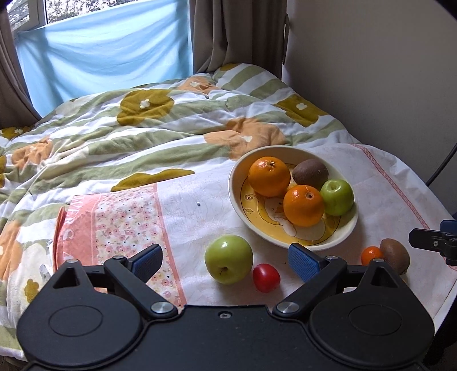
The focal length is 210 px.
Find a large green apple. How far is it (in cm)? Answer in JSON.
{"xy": [229, 258], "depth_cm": 21.1}
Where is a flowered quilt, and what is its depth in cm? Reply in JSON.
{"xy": [114, 141], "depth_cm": 66.9}
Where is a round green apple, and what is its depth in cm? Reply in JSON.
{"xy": [337, 193], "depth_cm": 26.6}
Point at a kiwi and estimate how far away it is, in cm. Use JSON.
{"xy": [311, 173], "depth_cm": 30.5}
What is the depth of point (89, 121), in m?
0.774
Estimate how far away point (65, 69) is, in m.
0.875
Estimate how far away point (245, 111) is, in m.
0.800
